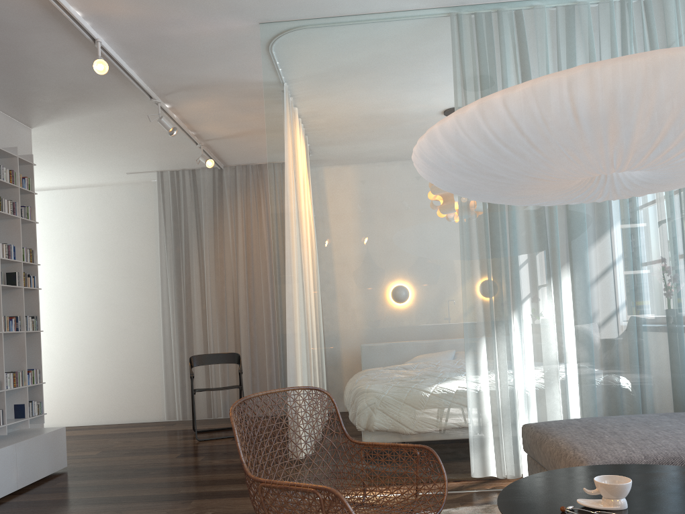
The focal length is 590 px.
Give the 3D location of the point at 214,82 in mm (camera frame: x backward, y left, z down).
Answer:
(-4407, 926, -1259)

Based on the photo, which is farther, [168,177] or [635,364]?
[168,177]

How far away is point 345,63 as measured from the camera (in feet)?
11.7

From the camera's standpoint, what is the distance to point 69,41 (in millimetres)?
3689

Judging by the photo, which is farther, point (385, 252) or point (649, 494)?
point (385, 252)

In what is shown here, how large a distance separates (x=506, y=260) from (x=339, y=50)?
1.56m

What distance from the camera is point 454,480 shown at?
129 inches

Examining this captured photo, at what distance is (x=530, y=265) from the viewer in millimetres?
3382

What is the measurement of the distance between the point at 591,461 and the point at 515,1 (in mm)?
2615

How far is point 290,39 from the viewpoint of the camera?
11.8ft

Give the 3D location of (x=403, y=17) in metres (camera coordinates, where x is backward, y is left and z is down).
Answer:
(-3.58, -0.36, -1.39)

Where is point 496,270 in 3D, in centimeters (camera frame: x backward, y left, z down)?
(-339, -88, 8)

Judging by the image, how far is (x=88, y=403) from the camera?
6728 millimetres

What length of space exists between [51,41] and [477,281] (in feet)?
9.55

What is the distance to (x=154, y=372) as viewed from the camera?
22.1 feet

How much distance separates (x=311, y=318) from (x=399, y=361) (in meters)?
0.56

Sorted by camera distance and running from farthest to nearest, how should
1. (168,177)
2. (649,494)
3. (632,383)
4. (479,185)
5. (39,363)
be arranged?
(168,177) → (39,363) → (632,383) → (479,185) → (649,494)

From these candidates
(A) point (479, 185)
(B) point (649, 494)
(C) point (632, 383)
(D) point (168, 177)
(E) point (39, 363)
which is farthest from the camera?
(D) point (168, 177)

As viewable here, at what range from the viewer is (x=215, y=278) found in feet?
21.2

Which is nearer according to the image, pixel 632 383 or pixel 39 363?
pixel 632 383

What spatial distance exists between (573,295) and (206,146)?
387 centimetres

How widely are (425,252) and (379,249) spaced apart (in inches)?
10.3

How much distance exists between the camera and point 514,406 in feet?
10.8
